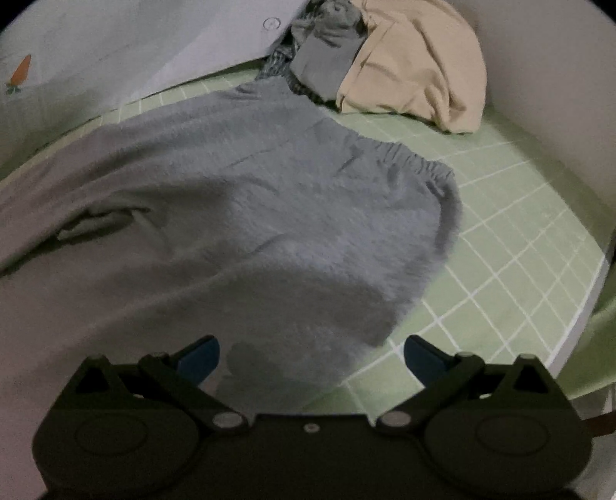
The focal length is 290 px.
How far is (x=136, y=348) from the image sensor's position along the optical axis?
14.6 cm

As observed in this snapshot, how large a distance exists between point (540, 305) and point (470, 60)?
375 millimetres

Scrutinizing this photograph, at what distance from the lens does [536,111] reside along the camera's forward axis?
0.33 metres

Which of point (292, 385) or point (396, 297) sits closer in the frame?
point (292, 385)

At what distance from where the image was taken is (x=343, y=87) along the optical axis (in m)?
0.30

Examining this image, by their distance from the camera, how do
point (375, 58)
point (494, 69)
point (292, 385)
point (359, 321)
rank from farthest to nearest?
point (494, 69)
point (375, 58)
point (359, 321)
point (292, 385)

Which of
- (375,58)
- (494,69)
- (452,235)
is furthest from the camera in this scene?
(494,69)

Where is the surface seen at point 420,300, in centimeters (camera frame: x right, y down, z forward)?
(7.2, 2.4, 18.3)

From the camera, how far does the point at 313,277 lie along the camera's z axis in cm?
18.6

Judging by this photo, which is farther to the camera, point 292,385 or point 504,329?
point 504,329

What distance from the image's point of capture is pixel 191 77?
0.38 m

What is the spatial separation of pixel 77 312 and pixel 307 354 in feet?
0.56

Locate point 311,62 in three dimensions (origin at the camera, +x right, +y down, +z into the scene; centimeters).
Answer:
(-0.4, -27.8, 31.8)

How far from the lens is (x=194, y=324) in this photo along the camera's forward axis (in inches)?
6.31

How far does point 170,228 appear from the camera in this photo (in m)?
0.20

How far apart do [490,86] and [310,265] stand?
53.3 cm

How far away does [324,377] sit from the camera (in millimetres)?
150

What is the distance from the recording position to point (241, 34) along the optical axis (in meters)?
0.35

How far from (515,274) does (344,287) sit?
0.15m

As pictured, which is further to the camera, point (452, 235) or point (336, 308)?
point (452, 235)

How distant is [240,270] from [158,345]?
7.3 cm

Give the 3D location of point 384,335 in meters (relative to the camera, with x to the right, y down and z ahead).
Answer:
(0.043, 0.043, 0.167)

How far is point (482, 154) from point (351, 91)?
0.617 ft
